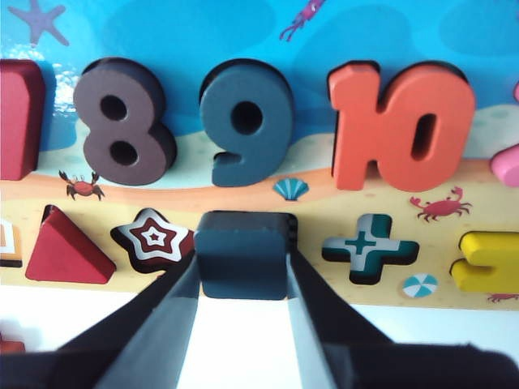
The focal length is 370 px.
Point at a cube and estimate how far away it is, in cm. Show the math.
Location: (240, 262)
Opposite edges: (196, 253), (286, 256)
Span in the image = √((286 − 196)² + (256 − 253)²) = 90 px
Actual span ≈ 3.0 cm
Distance from the camera = focal length × actual span / span in the image = 370 × 3.0 / 90 = 12.3 cm
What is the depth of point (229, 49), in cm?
10.6
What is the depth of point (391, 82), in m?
0.107
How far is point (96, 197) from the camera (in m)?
0.140
